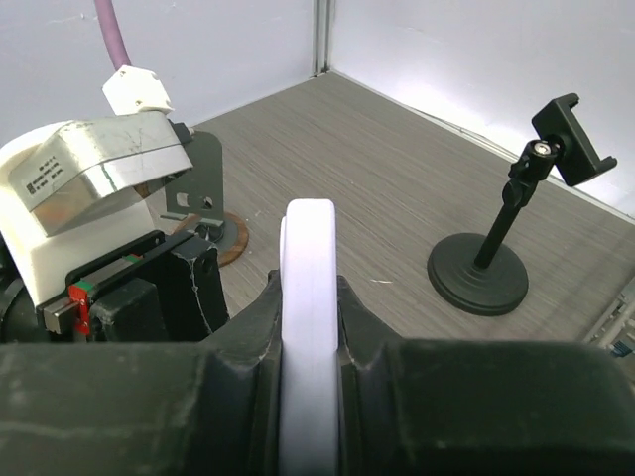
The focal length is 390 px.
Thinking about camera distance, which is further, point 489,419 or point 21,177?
point 21,177

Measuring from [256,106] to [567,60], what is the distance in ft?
1.584

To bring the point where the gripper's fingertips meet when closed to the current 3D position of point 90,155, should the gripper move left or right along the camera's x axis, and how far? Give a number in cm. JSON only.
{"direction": "left", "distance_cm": 6.2}

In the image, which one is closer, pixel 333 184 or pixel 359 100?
pixel 333 184

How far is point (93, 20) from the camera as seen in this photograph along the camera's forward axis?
53.0 centimetres

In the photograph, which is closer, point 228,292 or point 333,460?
point 333,460

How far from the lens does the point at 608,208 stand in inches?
21.65

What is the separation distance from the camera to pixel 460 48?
625 millimetres

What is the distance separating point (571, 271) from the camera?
458 mm

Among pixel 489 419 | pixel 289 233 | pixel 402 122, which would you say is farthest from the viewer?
pixel 402 122

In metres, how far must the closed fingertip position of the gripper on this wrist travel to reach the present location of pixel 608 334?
0.185

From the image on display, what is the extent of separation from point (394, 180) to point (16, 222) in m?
0.493

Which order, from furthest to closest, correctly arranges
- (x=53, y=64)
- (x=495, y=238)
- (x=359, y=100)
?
1. (x=359, y=100)
2. (x=53, y=64)
3. (x=495, y=238)

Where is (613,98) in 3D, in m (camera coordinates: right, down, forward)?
(0.388, -0.183, 0.507)

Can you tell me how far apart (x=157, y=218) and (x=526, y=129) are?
56.9 centimetres

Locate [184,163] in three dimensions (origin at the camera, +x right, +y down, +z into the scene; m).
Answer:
(-0.048, -0.026, 0.137)

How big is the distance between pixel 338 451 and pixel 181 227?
0.443 m

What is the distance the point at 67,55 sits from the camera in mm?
532

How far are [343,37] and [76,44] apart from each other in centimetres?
48.5

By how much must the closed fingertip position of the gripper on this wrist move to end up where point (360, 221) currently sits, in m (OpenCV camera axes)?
(0.057, -0.039, 0.356)

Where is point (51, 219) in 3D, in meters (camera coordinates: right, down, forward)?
(-0.085, -0.006, 0.122)

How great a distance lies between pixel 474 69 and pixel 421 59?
0.342 feet

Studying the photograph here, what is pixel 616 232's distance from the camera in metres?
0.503

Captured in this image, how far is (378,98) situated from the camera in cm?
72.8

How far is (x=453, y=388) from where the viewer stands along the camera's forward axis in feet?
0.102

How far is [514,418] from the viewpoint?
30 mm

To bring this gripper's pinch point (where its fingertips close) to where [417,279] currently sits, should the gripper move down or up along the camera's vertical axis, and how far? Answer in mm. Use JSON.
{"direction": "down", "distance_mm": 30}
